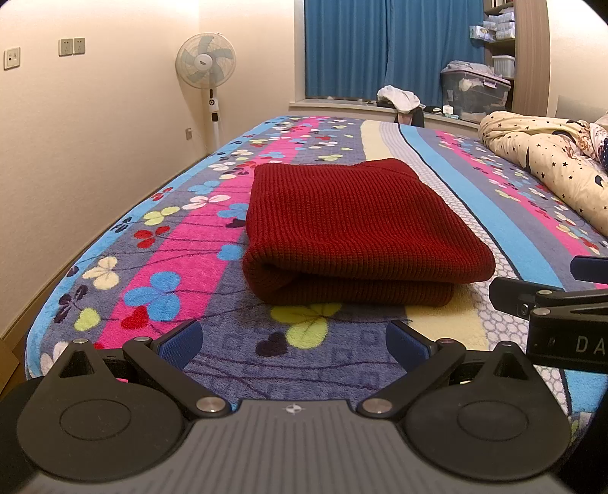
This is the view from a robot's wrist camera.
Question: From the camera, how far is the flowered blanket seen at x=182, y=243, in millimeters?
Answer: Roughly 371 millimeters.

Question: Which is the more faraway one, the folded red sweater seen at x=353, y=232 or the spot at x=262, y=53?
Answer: The spot at x=262, y=53.

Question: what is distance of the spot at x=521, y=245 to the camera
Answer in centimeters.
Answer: Roughly 37.6 centimeters.

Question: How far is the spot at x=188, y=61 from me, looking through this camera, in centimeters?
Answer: Roughly 156.4 centimeters.

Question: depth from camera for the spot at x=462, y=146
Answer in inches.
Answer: Roughly 47.1 inches.

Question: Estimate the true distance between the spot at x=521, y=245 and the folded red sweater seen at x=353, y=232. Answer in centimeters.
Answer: Roughly 34.8 centimeters.

